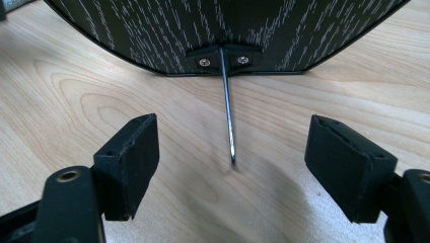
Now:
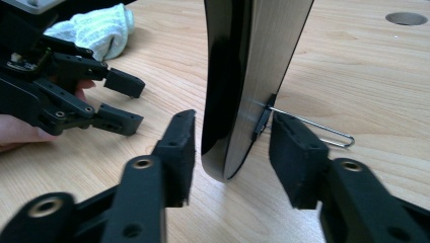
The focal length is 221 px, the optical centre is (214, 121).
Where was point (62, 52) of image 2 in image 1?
out of view
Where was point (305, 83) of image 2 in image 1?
hidden
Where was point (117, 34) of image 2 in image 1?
out of view
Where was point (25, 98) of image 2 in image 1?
out of view
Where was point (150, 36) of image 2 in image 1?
out of view
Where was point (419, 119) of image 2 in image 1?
[422, 65]
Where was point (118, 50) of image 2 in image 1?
out of view
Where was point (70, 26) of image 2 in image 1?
out of view
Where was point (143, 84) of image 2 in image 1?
hidden
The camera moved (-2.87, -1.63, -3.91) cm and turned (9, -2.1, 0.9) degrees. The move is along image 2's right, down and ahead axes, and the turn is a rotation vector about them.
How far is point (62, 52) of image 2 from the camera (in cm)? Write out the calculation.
Same point in image 1: out of view, so can't triangulate
Depth ≈ 21.5 cm
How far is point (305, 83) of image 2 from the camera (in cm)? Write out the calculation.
Same point in image 1: hidden, so can't triangulate
Depth ≈ 24.4 cm
